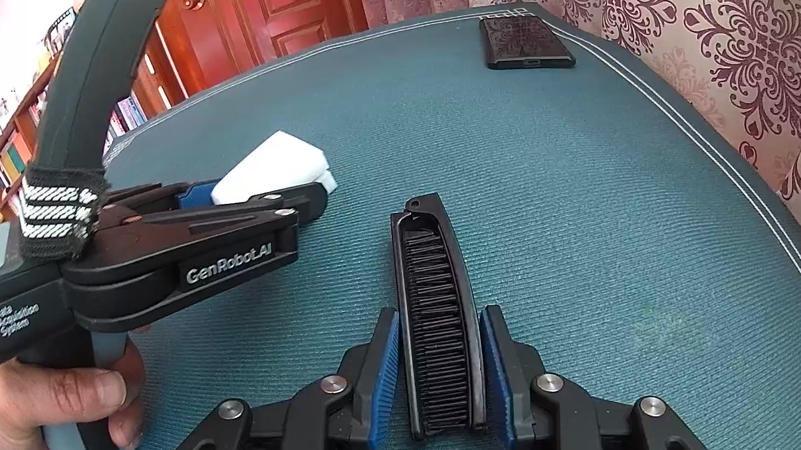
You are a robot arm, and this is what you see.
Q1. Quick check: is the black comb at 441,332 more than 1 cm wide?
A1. yes

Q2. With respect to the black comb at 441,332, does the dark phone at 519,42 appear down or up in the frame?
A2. up

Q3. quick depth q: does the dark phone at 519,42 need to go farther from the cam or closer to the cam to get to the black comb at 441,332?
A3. closer

